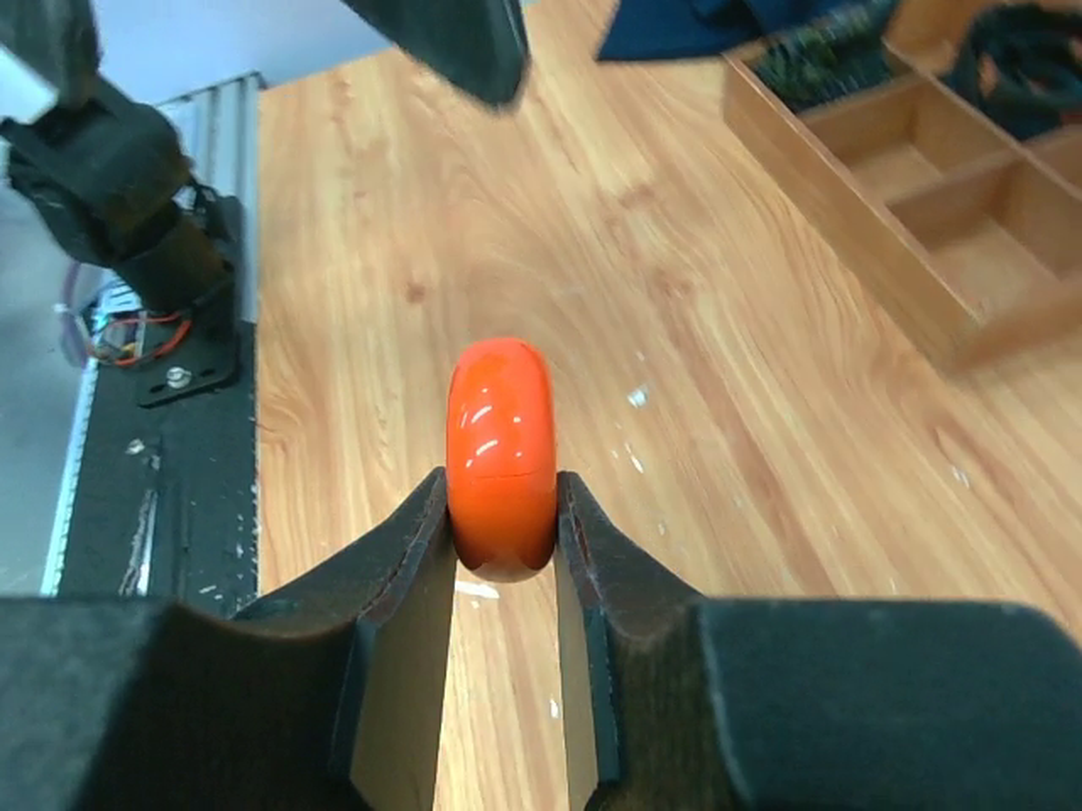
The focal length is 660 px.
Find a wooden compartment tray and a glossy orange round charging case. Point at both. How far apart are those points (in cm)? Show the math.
Wooden compartment tray: at (922, 203), depth ≈ 35.5 cm
Glossy orange round charging case: at (501, 431), depth ≈ 11.6 cm
Gap across the image ≈ 24.4 cm
Depth gap = 35.5 − 11.6 = 23.9 cm
Total distance = √(gap across the image² + depth gap²) = √(24.4² + 23.9²) = 34.2 cm
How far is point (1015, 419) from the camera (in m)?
0.32
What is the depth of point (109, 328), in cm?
48.3
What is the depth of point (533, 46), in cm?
59.4
